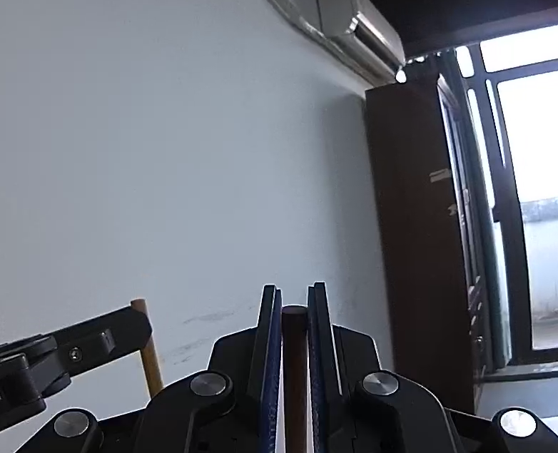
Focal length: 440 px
The offset in depth of point (97,192) relative to point (26,224) is 15.0 centimeters.
The scene depth at point (471,118) is 288.5 centimeters.
Along the camera's viewing axis, point (46,232) is 76.0 centimeters out.
Looking through the camera, point (46,220) is about 76.3 centimeters away.
The distance between the lens and point (150,257) is 98.3 centimeters.
Straight-line distance, point (471,118) to point (97,192): 277.1 centimeters.
The z-distance from the camera to point (478,248) is 255.9 centimeters.
